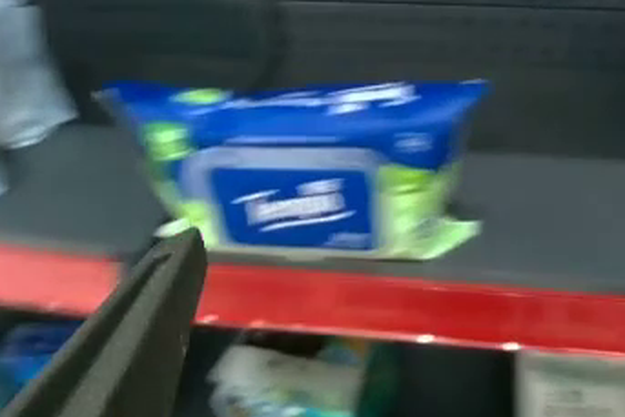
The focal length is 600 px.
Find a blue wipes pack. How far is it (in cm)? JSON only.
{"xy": [307, 172], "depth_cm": 33.2}
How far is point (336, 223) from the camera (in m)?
0.352
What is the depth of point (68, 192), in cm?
44.1
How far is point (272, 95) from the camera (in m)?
0.341
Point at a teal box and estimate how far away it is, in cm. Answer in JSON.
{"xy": [303, 394], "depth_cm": 56.3}
